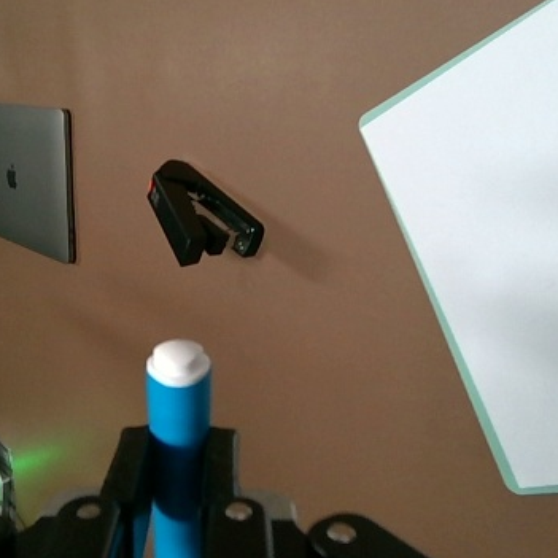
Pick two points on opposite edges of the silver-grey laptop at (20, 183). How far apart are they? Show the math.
True span ≈ 20.9 cm
Opposite edges: (17, 105), (23, 245)
Span in pixels = √((23 - 17)² + (245 - 105)²) = 140 px
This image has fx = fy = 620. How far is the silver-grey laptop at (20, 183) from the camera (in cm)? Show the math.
Distance from the camera = focal length · true span / span in pixels = 620 · 20.9 / 140 = 92.6 cm
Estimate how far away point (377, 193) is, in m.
0.498
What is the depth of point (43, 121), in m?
0.837
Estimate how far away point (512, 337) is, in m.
0.434
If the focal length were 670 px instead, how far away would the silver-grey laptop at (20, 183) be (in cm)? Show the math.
Distance from the camera = focal length · true span / span in pixels = 670 · 20.9 / 140 = 100.0 cm
